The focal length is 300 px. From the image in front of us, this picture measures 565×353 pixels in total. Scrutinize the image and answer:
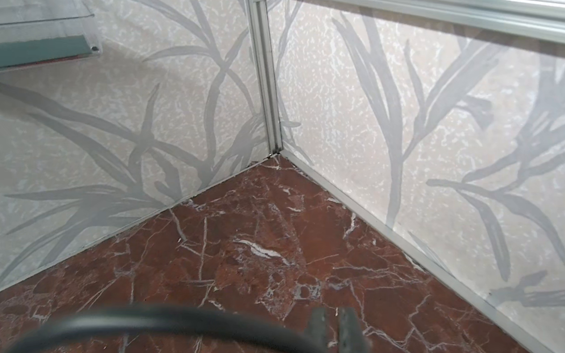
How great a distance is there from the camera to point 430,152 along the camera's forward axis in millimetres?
439

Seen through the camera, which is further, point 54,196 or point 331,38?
point 54,196

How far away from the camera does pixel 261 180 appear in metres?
0.727

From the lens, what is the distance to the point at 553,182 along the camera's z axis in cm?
30.8

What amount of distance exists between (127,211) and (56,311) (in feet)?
0.741

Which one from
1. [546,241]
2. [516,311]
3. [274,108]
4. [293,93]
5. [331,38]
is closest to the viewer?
[546,241]

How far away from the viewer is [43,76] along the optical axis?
55.2 centimetres

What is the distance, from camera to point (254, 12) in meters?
0.650

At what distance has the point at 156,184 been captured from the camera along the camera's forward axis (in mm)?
745

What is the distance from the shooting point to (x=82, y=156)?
640 mm

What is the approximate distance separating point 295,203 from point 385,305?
10.60 inches

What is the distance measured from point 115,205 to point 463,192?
687 mm

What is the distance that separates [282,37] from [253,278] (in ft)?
1.505

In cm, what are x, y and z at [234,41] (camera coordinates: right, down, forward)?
(-10.3, -28.7, 68.0)

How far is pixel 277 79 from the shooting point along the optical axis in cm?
73.6

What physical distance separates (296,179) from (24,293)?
19.67 inches

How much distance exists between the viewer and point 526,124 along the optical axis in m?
0.307

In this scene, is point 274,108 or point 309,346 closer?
point 309,346

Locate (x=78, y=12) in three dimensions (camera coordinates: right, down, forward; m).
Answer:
(-0.325, -0.254, 0.527)

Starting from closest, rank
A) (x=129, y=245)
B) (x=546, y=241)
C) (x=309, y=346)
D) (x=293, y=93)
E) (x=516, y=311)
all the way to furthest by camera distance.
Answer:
(x=309, y=346)
(x=546, y=241)
(x=516, y=311)
(x=129, y=245)
(x=293, y=93)

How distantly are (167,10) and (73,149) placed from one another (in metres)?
0.298

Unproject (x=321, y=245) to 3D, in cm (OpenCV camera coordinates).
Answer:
(7.6, 11.8, 56.4)

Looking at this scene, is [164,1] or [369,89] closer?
[369,89]
